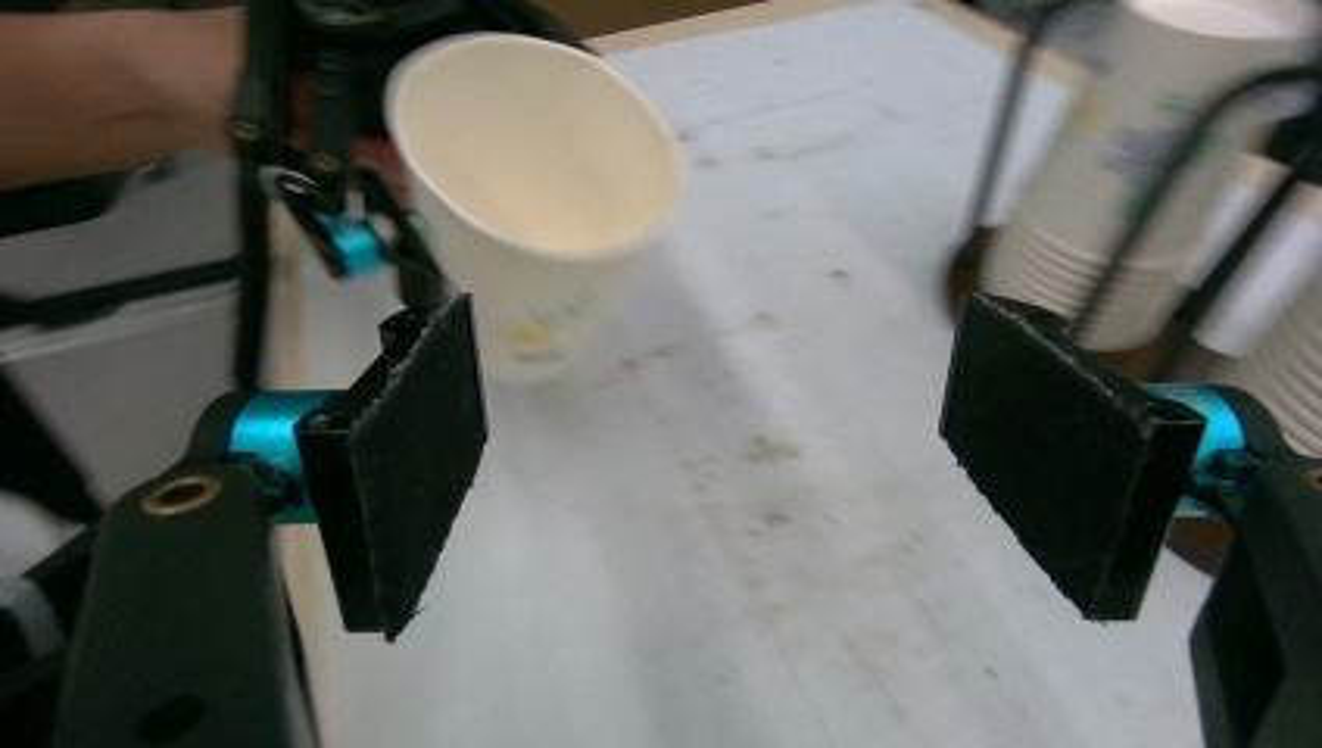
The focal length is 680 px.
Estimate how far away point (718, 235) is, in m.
0.368
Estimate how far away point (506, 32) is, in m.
0.230
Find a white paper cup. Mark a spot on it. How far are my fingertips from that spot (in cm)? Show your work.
Where the fingertips would meet: pixel (713, 412), depth ≈ 11.2 cm
White paper cup: pixel (537, 148), depth ≈ 20.7 cm
Ahead = object depth - fingertip depth = 20.7 - 11.2 = 9.5 cm
Right of the fingertips ≈ -4.6 cm
Down from the fingertips ≈ -7.6 cm
Total distance = √(ahead² + right² + down²) = √(9.5² + (-4.6)² + (-7.6)²) = 13.0 cm
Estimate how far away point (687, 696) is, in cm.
20.9
